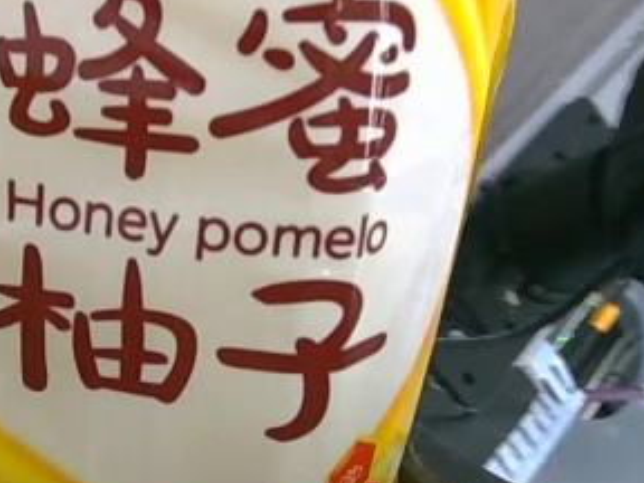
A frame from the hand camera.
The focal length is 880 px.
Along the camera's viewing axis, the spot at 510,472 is 44 centimetres out.
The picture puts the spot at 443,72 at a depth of 8 centimetres.
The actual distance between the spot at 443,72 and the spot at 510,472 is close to 39 centimetres.
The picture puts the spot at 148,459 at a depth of 8 centimetres.
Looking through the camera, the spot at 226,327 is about 8 centimetres away.
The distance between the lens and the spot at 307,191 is 7 centimetres.
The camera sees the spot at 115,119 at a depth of 7 centimetres.
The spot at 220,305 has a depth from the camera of 7 centimetres.
